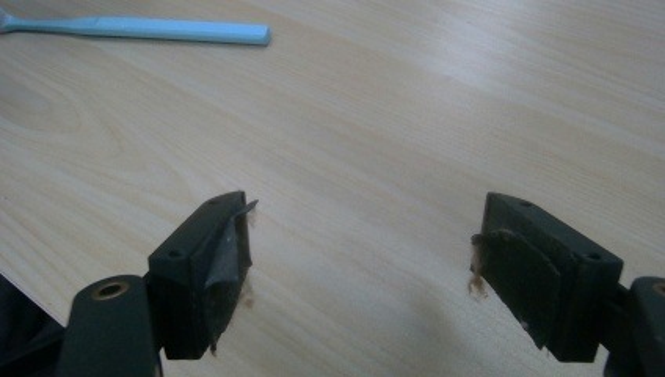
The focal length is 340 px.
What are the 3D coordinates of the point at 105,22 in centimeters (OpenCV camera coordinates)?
(-13.3, -9.7, 19.8)

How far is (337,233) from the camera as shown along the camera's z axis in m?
0.142

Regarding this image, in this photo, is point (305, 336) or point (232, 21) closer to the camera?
point (305, 336)

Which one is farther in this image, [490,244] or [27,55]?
[27,55]

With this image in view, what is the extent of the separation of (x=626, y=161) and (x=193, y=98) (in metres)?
0.214

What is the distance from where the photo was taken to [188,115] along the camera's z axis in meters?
0.172

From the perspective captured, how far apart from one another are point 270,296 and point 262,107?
0.311 feet

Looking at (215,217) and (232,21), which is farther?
(232,21)

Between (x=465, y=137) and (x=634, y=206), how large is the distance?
0.077 m

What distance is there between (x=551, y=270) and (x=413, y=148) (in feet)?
0.332

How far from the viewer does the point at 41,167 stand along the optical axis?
156mm

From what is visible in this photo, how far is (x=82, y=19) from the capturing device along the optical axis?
0.202m

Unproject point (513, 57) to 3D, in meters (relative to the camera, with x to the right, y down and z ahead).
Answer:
(0.103, -0.074, 0.192)

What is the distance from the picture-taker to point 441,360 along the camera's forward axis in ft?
0.391

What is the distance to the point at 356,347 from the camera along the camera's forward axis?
12.1 centimetres

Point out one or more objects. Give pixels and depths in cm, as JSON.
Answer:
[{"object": "toothbrush", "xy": [141, 29], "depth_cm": 19.4}]

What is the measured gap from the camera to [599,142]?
0.536ft

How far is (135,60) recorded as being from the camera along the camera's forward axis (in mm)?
192
